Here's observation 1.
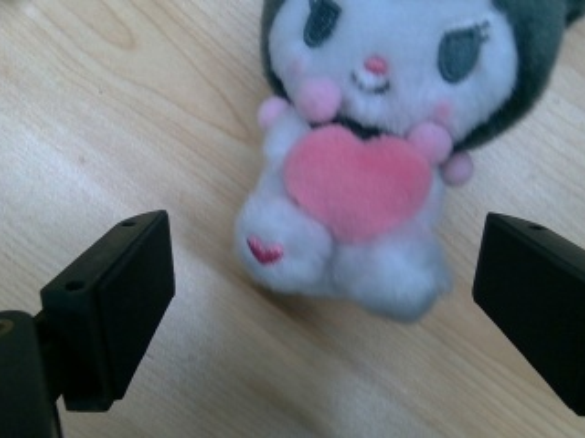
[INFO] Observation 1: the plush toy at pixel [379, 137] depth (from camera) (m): 0.087
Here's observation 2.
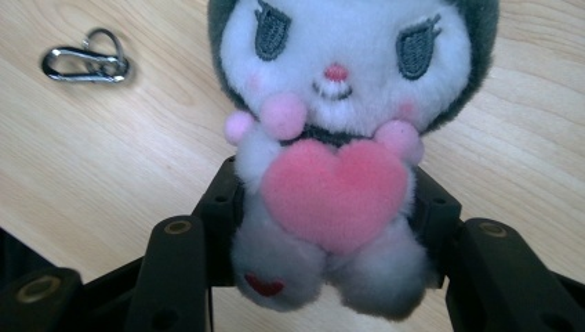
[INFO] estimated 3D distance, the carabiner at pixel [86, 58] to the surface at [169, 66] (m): 0.046
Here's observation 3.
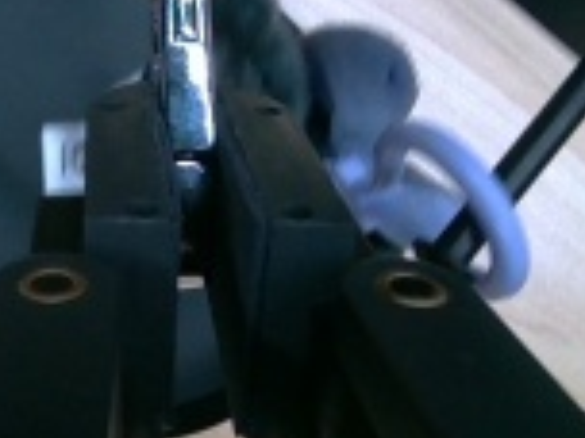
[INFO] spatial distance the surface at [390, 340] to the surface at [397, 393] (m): 0.005
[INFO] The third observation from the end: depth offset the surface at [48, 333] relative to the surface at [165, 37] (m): -0.064
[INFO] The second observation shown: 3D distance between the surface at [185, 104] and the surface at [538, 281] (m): 0.174
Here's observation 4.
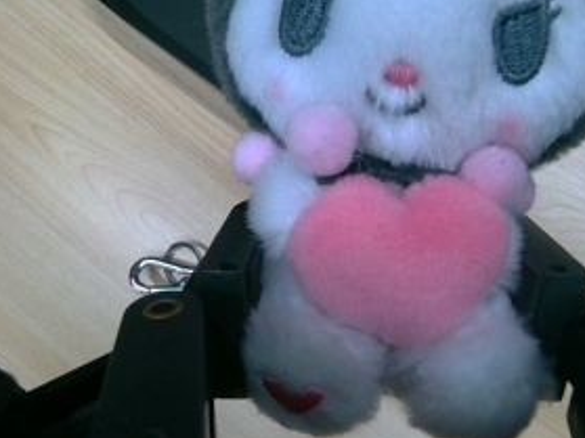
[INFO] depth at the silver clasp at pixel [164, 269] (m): 0.294
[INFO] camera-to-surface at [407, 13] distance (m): 0.064
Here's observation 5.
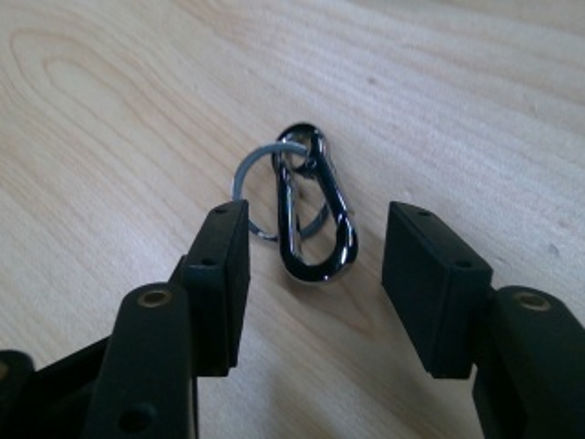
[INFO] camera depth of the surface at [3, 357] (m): 0.056
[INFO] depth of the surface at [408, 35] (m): 0.127
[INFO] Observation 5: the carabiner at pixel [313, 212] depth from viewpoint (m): 0.121
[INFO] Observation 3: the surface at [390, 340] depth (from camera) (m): 0.070
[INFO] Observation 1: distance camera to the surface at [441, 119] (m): 0.087
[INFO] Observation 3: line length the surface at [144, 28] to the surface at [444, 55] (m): 0.110
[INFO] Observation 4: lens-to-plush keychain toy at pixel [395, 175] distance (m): 0.074
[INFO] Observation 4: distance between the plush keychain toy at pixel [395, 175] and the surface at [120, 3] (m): 0.302
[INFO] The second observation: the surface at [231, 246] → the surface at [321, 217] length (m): 0.026
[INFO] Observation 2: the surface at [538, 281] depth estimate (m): 0.054
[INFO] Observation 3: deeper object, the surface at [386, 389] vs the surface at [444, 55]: surface at [444, 55]
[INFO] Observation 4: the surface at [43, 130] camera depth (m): 0.317
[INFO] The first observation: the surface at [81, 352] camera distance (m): 0.064
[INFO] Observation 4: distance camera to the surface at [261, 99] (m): 0.077
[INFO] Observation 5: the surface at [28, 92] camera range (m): 0.146
